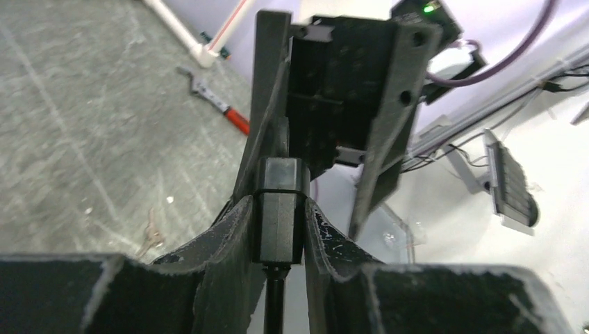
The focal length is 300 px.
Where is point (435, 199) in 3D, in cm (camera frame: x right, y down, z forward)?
(51.4, 11.0, 108.5)

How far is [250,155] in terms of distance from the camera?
0.524 ft

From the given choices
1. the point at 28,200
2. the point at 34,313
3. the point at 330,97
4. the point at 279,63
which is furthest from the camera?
the point at 28,200

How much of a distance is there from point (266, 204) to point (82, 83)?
0.45 metres

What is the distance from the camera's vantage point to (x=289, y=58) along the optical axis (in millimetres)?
179

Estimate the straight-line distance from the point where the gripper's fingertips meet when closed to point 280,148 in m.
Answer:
0.03

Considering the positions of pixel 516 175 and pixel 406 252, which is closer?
pixel 516 175

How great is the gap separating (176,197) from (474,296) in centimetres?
46.3

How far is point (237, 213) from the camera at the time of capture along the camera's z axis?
116mm

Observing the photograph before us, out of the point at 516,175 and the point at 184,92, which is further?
the point at 516,175

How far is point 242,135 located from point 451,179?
75.6 centimetres

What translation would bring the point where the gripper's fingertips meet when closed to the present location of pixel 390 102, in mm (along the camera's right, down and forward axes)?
(59, -53, 14)

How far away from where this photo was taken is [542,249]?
1.13m

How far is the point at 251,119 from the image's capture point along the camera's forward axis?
168 mm

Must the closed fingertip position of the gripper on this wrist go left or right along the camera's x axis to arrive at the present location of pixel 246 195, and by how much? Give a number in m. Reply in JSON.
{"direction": "left", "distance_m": 0.018}

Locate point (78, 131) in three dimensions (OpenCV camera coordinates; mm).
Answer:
(-288, -49, 397)

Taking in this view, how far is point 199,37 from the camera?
734 mm

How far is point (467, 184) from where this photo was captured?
2.573ft

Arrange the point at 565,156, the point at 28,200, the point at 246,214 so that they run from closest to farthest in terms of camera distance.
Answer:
1. the point at 246,214
2. the point at 28,200
3. the point at 565,156

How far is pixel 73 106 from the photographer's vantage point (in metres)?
0.41

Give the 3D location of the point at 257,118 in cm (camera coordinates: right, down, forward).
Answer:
(-2.0, -2.8, 16.8)

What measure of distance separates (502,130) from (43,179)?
2.931 feet

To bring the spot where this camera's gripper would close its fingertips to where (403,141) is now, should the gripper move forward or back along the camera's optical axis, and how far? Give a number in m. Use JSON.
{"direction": "forward", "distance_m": 0.033}

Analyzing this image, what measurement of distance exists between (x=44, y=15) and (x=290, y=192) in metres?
0.55

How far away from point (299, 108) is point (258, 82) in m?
0.04

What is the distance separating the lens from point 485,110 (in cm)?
70.0

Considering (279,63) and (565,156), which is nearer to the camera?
(279,63)
